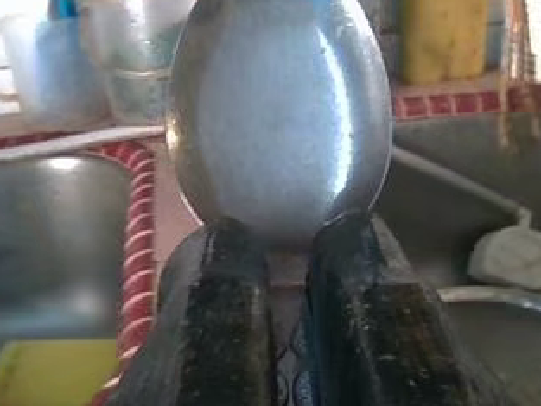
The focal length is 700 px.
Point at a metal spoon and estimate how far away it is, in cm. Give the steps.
Position in the image: (280, 90)
Edges: (170, 84), (389, 92)
Apparent size = sqrt((389 - 170)**2 + (92 - 84)**2) = 219 px
Real size ~ 3.6 cm
Depth = focal length * real size / apparent size = 700 * 3.6 / 219 = 11.5 cm
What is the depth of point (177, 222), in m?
0.36
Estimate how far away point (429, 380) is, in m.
0.06
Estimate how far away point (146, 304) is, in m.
0.29
